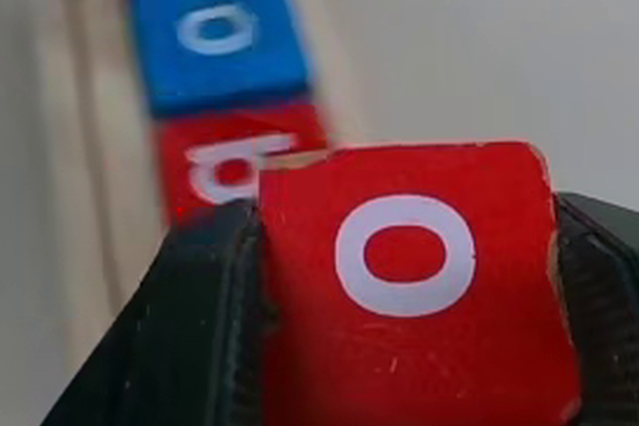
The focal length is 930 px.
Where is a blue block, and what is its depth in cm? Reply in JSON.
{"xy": [215, 29], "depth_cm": 18.4}
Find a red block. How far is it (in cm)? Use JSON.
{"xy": [423, 336], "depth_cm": 8.8}
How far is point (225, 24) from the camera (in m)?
0.18
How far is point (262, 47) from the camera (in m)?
0.18
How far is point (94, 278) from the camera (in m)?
0.16
